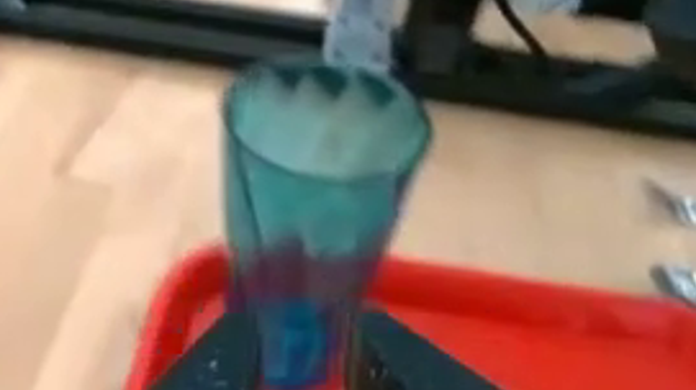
Question: open gripper how much for the cup?
Answer: Around 0.075 meters, I'd say.

Question: distance camera the cup
Answer: Maybe 0.401 meters.

Question: Give me a length estimate for the cup.
Answer: 0.162 meters.

